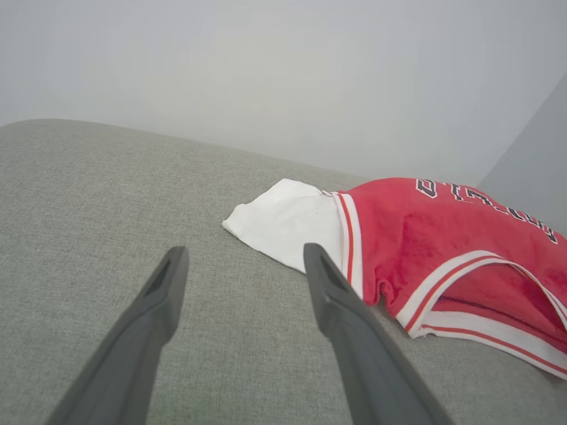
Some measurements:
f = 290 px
the depth at the spot at (277, 36)?
1) 19 inches
2) 29 inches
-> 1
How far off is the spot at (357, 29) from whoever took this picture?
1) 37 inches
2) 5 inches
3) 19 inches
4) 10 inches
-> 3
In this image, which is closer: the spot at (152, 34) or the spot at (318, 409)?
1) the spot at (318, 409)
2) the spot at (152, 34)
-> 1
